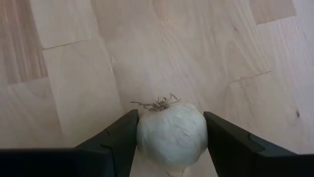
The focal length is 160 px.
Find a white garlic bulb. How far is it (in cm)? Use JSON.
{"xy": [170, 133], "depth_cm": 8.7}
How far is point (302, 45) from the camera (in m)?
0.159
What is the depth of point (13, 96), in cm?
11.7
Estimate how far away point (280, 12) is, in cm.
15.9
